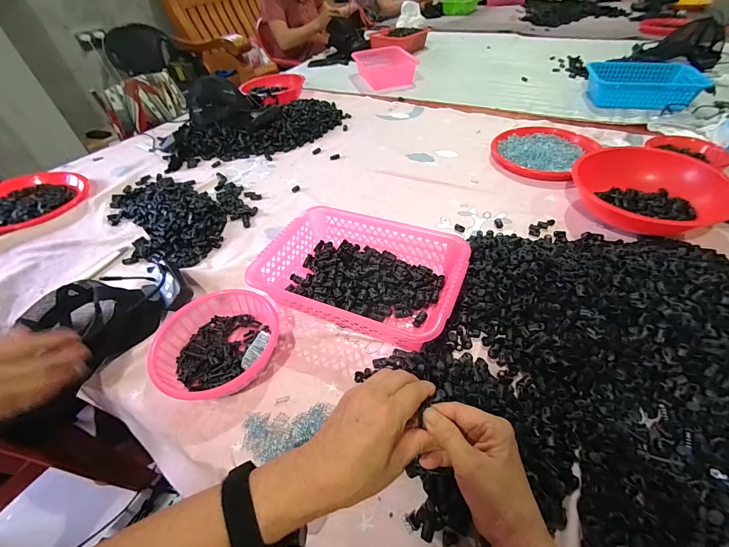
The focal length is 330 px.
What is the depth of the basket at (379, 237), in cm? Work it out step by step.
Opposite edges: (273, 238), (455, 305)
Physical span: about 31.8 cm
Span in pixels = sqrt((455 - 273)^2 + (305 - 238)^2) = 194 px
Distance = focal length * physical span / span in pixels = 330 * 31.8 / 194 = 54.1 cm
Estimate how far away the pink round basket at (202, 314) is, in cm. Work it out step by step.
Opposite edges: (149, 344), (277, 344)
Physical span: about 18.4 cm
Span in pixels = 277 - 149 = 128 px
Distance = focal length * physical span / span in pixels = 330 * 18.4 / 128 = 47.4 cm
